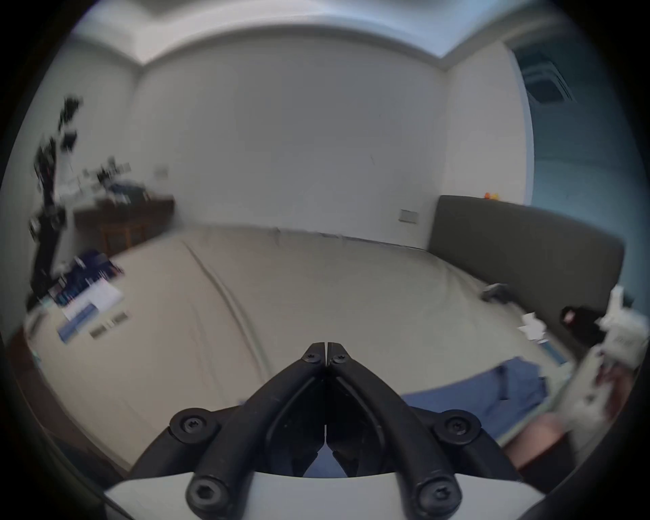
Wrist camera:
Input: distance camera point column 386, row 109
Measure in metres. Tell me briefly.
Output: The estimated depth of point column 386, row 109 from the camera is 1.17 meters.
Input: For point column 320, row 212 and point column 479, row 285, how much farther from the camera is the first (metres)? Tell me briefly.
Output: The depth of point column 320, row 212 exceeds that of point column 479, row 285 by 0.58 meters.
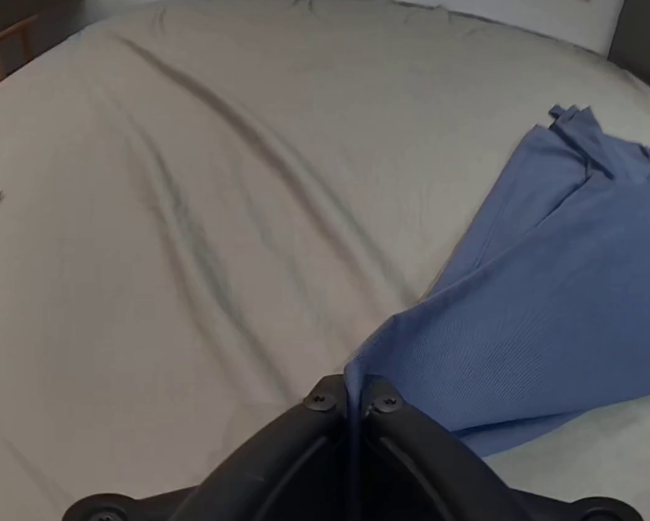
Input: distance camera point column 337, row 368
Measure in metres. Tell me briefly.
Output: The estimated depth of point column 337, row 368 from the camera is 0.20 meters.
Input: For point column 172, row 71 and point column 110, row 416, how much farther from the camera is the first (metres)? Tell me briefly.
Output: The depth of point column 172, row 71 exceeds that of point column 110, row 416 by 0.32 meters.
